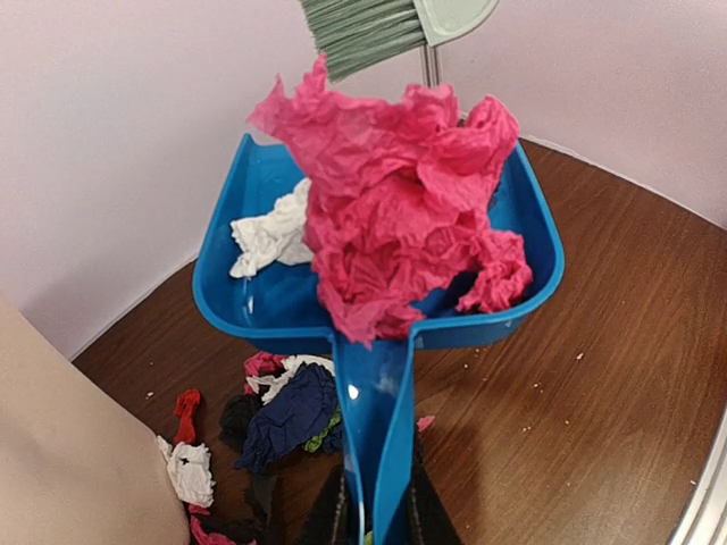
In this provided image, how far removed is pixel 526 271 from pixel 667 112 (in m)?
0.607

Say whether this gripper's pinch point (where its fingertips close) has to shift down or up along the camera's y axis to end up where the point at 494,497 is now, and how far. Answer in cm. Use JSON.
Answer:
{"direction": "down", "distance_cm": 13.4}

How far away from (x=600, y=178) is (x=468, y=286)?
22.92 inches

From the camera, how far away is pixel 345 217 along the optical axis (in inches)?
3.63

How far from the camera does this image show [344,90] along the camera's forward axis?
25.51 inches

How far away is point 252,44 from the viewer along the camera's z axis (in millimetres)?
490

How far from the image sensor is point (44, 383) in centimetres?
19.5

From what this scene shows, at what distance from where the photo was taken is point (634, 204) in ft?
1.618

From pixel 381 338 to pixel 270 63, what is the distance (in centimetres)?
59.1

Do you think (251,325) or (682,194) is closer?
(251,325)

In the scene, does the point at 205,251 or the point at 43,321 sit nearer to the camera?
the point at 205,251

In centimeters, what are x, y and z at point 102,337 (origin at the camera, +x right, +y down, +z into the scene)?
(-42.5, 8.4, 49.4)

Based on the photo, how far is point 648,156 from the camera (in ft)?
1.698

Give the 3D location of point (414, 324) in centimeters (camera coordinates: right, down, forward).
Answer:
(1.0, 1.0, 9.1)

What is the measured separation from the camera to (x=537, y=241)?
0.114 meters

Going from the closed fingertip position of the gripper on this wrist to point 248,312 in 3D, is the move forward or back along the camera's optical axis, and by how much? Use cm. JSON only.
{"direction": "forward", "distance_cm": 3.6}

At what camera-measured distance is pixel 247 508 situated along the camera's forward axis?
312mm

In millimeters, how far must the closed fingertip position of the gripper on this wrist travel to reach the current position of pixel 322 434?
269

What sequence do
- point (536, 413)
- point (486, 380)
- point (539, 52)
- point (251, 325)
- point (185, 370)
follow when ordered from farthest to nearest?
point (539, 52) → point (185, 370) → point (486, 380) → point (536, 413) → point (251, 325)

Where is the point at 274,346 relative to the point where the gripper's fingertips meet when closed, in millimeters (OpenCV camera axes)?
(-28, -36, 9)

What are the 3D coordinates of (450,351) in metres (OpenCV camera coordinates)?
(0.082, 0.071, 0.394)

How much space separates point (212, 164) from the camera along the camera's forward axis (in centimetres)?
54.5

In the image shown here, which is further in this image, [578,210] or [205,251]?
[578,210]

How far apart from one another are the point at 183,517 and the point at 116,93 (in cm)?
51.8

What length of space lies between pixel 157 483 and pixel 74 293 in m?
0.358

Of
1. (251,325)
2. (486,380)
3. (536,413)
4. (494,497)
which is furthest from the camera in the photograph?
(486,380)

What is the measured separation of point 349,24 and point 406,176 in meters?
0.142
